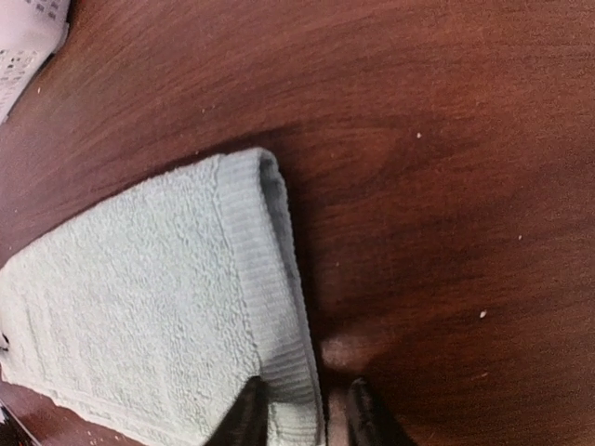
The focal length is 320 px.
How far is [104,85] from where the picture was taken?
144 mm

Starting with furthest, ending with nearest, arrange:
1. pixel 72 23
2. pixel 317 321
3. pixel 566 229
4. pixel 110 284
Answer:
1. pixel 72 23
2. pixel 110 284
3. pixel 317 321
4. pixel 566 229

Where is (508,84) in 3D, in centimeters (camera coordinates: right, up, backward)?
(6.1, 4.1, -7.4)

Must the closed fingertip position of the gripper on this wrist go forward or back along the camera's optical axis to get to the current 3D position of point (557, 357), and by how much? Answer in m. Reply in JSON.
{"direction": "back", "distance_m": 0.023}

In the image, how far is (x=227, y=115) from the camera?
0.362 feet

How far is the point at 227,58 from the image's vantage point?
11.0cm

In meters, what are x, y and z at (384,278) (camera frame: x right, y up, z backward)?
(0.024, -0.017, -0.090)

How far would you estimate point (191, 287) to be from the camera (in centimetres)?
10.5

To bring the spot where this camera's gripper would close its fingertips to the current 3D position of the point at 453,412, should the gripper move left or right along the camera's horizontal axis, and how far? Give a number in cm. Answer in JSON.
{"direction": "right", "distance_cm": 4.7}

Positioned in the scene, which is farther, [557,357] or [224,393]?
[224,393]

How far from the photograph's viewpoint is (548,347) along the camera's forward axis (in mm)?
70

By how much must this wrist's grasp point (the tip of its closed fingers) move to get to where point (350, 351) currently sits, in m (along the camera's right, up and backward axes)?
(0.014, 0.013, -0.003)

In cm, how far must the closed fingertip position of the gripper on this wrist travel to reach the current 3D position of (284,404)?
1.1

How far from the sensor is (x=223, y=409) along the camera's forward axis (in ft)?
0.348

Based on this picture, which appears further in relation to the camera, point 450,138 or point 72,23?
point 72,23

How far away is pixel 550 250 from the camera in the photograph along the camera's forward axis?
0.232 feet

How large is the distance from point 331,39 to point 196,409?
0.501 ft

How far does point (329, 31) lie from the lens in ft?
0.309

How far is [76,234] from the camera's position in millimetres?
138

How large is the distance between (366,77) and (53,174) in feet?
0.685

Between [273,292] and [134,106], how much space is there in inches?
4.48

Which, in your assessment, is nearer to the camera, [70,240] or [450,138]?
[450,138]

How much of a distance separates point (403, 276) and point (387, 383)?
0.036m

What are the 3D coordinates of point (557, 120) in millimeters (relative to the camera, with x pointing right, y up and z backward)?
(75, 30, -68)

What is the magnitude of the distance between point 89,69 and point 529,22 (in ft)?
0.743

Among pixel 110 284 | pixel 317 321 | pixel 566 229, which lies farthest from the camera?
pixel 110 284
